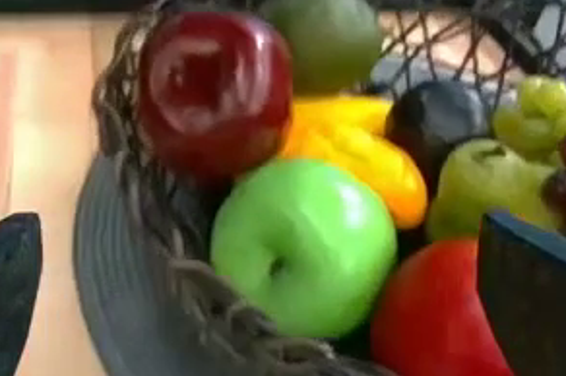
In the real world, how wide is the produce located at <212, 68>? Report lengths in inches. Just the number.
2.7
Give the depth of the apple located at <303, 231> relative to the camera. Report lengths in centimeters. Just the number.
25.5
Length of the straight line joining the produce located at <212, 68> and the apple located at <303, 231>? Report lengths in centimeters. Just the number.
8.1
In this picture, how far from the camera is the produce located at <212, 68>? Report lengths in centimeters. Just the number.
28.0
